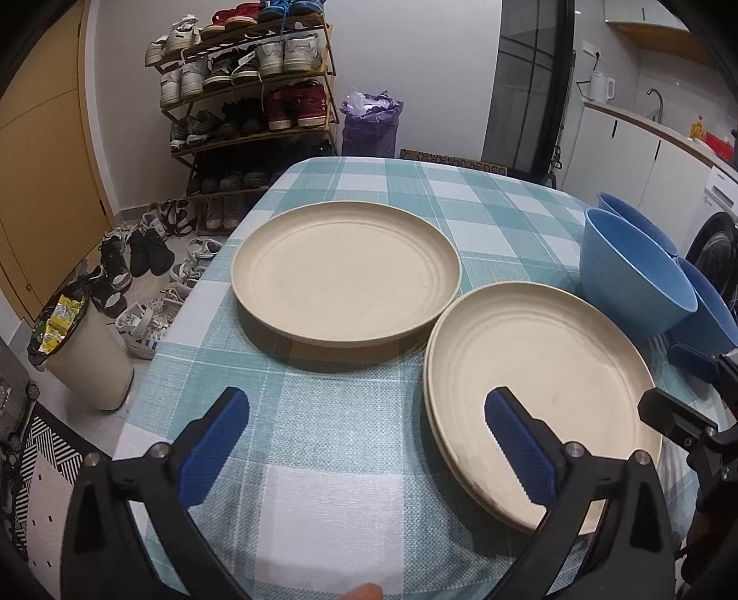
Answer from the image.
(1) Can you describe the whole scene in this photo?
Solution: A table with a teal and white checked cloth holds round beige plates and several blue bowls, with dark gripper fingers reaching in from the bottom. Behind it are a rack full of shoes, a bin with a purple bag and a kitchen area with white cabinets. More shoes and another bin sit on the floor to the left.
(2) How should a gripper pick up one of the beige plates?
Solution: Grasp it gently by the rim and keep it level while lifting.
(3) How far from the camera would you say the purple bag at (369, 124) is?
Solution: The depth is 71.3 cm.
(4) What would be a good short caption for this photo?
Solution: Gripper over plates on a checked tablecloth
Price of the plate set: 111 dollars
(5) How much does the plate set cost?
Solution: The plate set costs 111 dollars.
